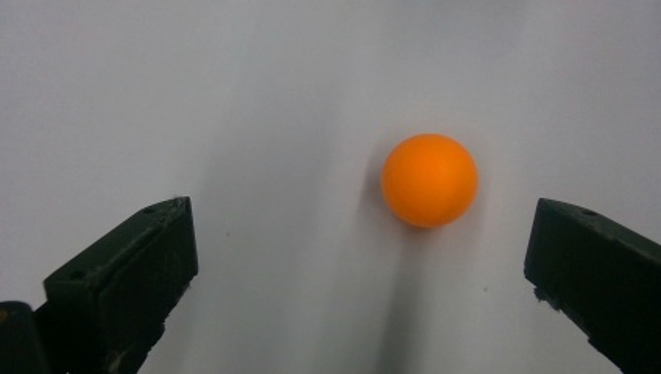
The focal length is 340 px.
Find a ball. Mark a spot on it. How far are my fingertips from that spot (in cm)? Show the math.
Where the fingertips would meet: at (359, 209), depth ≈ 11.4 cm
Ball: at (429, 181), depth ≈ 13.1 cm
Ahead = object depth − fingertip depth = 13.1 − 11.4 = 1.7 cm
Right of the fingertips ≈ 2.9 cm
Down from the fingertips ≈ -1.0 cm
Straight-line distance = √(ahead² + right² + down²) = √(1.7² + 2.9² + (-1.0)²) = 3.5 cm
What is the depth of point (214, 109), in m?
0.200
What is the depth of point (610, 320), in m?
0.067
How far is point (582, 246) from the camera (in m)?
0.072
